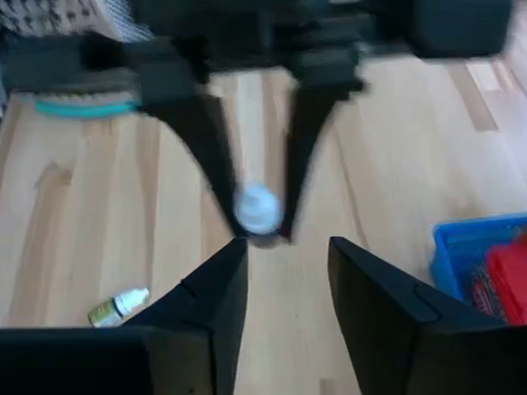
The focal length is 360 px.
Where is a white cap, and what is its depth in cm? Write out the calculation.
Position in the image: (257, 210)
Edges: (258, 183), (258, 234)
Apparent span = 234 − 183 = 51 px
True span ≈ 2.1 cm
Depth = focal length × true span ÷ apparent span = 360 × 2.1 ÷ 51 = 14.8 cm
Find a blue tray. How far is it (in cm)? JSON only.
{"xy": [464, 237], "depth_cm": 26.0}
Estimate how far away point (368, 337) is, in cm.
7.8
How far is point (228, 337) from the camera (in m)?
0.075
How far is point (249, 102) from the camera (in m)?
0.402
